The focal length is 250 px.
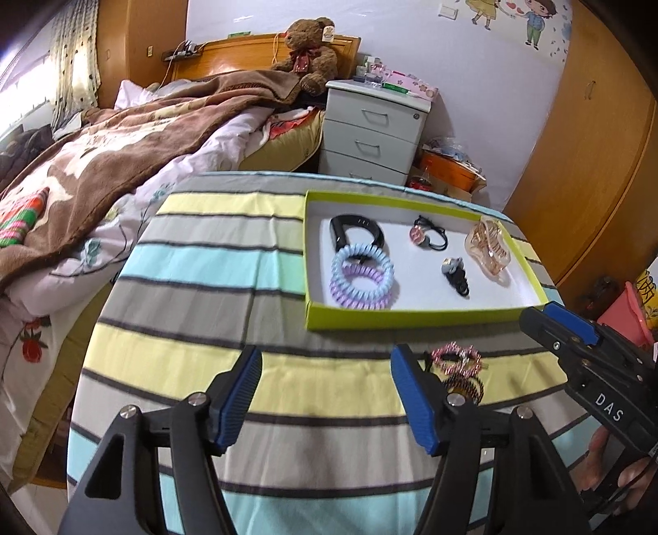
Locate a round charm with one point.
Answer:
(427, 234)

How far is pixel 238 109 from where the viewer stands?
603mm

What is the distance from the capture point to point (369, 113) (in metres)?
0.786

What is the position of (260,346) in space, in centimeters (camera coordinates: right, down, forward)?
(-4.8, 4.7, 17.9)

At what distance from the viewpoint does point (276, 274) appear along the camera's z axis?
222mm

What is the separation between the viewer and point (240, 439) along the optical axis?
0.443 feet

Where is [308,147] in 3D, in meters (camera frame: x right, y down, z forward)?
(-0.067, -0.532, 0.895)

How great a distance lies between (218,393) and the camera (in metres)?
0.078

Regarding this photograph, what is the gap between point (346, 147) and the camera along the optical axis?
36.48 inches

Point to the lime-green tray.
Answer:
[411, 319]

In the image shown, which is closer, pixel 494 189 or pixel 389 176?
pixel 389 176

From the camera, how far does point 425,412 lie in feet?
0.243

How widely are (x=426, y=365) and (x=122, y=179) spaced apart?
625 mm

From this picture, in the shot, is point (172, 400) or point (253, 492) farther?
point (172, 400)

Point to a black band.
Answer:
[357,233]

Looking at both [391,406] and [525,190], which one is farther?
[525,190]

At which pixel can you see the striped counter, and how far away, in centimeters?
(186, 313), 18.6 centimeters

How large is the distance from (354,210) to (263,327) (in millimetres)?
169

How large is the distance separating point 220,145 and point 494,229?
23.18 inches

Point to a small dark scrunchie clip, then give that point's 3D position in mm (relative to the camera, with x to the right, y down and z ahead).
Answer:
(455,276), at (133, -7, 234)

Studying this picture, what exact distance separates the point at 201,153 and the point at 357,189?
0.391 metres

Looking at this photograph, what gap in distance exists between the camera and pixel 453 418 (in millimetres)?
66
